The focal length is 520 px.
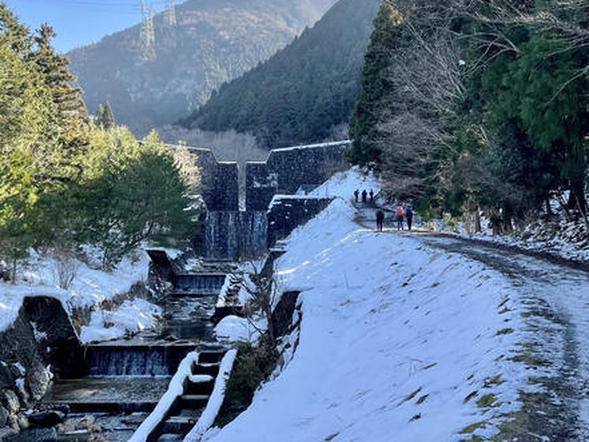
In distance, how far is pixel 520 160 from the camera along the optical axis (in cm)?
1583

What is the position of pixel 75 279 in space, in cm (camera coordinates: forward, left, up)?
(2077, 892, -238)

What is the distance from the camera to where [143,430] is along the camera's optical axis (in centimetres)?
968

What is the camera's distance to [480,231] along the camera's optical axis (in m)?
25.0

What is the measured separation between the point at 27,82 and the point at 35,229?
12.6m

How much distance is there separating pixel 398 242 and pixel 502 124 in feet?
15.2

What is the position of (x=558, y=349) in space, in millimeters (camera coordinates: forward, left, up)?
(4868, -2314, -1121)

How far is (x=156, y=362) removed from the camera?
1570 cm

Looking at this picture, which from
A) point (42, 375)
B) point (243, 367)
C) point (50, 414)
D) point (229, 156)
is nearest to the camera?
point (243, 367)

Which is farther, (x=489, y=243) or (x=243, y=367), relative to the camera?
(x=489, y=243)

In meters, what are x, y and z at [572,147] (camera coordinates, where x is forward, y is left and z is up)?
(14.28, -7.26, 1.96)

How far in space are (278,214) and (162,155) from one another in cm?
1130

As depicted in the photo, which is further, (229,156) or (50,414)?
(229,156)

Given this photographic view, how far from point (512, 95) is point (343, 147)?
35372 millimetres

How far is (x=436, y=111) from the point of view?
75.4ft

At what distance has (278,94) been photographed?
246ft

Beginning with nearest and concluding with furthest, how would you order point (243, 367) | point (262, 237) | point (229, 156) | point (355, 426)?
point (355, 426), point (243, 367), point (262, 237), point (229, 156)

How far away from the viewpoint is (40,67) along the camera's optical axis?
32365 millimetres

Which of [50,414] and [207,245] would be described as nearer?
[50,414]

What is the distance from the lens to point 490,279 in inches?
329

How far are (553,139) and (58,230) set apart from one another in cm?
1780

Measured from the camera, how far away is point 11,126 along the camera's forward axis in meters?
23.3

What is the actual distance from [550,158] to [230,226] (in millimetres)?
31519
